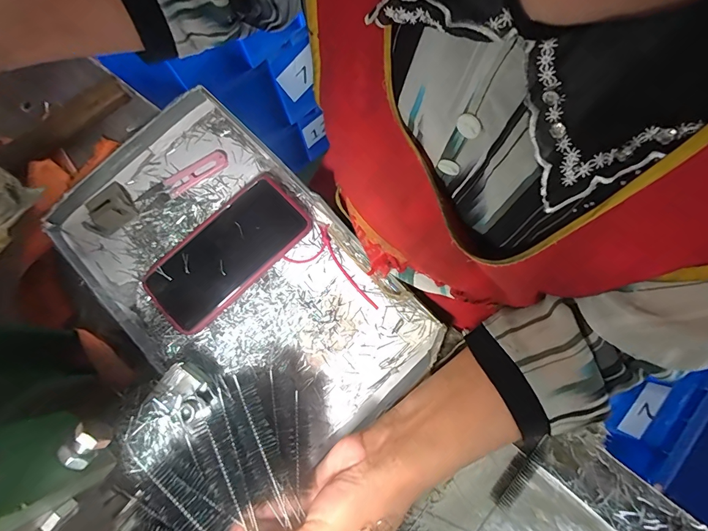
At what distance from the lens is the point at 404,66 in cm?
18.3

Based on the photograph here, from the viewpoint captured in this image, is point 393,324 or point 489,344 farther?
point 393,324

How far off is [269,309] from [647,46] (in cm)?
32.0

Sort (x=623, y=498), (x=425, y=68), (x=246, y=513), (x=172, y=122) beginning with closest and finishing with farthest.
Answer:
(x=425, y=68) < (x=246, y=513) < (x=623, y=498) < (x=172, y=122)

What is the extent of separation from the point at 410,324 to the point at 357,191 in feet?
0.47

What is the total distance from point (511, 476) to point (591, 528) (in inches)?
3.22

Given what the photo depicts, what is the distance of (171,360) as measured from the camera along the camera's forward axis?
13.43 inches

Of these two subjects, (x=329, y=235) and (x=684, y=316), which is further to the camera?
(x=329, y=235)

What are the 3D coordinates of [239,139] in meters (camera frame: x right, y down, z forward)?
(-0.124, -0.136, 0.406)

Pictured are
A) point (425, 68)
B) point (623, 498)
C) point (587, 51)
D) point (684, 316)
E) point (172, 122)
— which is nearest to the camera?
point (587, 51)

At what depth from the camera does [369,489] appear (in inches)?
8.90

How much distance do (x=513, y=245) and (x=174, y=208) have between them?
1.085 ft

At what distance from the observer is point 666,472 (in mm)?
514

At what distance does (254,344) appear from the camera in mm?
355

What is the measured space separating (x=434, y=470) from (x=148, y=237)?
0.34 meters

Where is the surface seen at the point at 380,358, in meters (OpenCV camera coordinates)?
(0.025, 0.088, 0.352)

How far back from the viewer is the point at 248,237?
1.196 ft

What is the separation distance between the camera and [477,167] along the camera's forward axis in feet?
0.67

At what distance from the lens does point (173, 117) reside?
392mm

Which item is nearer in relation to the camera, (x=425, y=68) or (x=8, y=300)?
(x=425, y=68)

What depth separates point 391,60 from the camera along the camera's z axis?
0.18 m

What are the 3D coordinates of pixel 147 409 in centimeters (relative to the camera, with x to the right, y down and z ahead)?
(-15.7, 11.0, 28.5)

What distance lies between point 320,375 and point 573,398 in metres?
0.20
